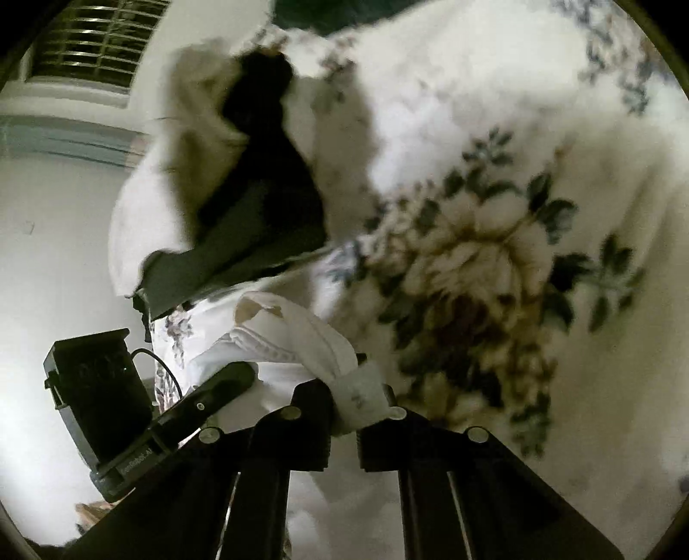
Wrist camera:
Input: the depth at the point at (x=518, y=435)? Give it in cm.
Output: Looks like 11.5 cm.
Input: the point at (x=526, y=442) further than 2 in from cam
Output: Yes
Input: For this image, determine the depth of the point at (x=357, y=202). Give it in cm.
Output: The depth is 21.1 cm.
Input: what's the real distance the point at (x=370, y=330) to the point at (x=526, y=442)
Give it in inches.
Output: They're about 5.4 in apart.
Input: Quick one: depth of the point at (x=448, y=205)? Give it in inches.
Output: Estimated at 6.4 in.
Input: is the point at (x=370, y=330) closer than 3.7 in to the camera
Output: No
